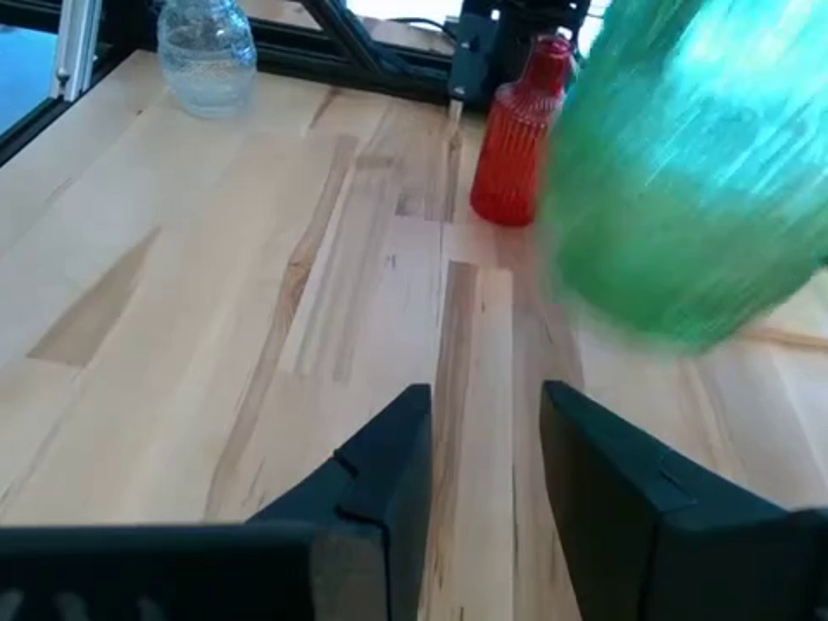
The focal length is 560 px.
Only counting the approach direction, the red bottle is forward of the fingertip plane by 0.306 meters.
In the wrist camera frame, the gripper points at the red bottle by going up.
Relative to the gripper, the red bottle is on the right.
